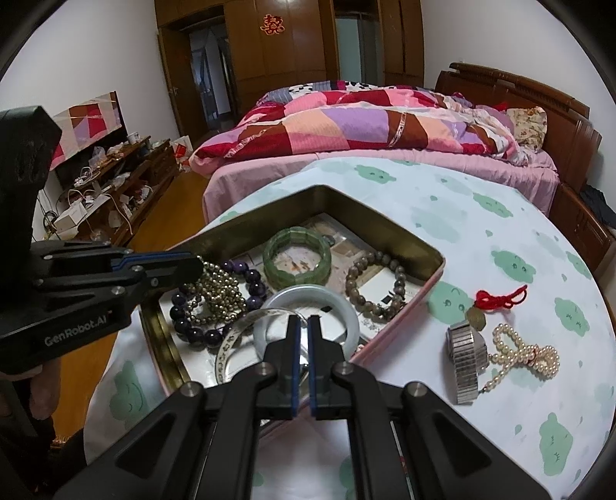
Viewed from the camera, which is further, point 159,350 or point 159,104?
point 159,104

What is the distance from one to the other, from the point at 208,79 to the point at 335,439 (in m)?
5.13

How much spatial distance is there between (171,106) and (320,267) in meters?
3.48

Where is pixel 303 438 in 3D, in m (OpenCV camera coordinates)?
(0.002, 0.108, 0.116)

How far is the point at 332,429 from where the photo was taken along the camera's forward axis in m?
0.12

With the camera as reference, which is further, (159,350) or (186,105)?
(186,105)

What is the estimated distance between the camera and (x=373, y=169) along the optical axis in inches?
13.13

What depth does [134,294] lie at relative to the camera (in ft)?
0.31

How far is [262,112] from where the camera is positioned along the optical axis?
45.32 inches

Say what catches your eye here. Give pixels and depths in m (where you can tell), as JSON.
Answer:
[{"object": "green bangle", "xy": [296, 259]}, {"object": "thin silver bangle", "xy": [235, 345]}, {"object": "white jade bangle", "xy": [308, 304]}, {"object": "purple bead bracelet", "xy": [213, 337]}, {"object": "open metal tin", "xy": [420, 246], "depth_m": 0.167}, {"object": "brown bead bracelet", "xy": [374, 286]}]

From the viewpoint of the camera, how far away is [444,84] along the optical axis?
165.1cm

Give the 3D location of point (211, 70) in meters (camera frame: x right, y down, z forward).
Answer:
(-1.744, -3.771, 3.234)

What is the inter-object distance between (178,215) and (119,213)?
45.6 centimetres

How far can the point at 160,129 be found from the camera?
7.077 ft

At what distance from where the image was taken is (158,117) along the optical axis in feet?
6.78

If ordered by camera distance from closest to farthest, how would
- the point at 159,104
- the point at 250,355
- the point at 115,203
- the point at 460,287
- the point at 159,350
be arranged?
the point at 159,350 < the point at 250,355 < the point at 460,287 < the point at 115,203 < the point at 159,104

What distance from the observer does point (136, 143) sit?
4.449 feet

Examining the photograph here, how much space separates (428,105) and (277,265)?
1.33 m
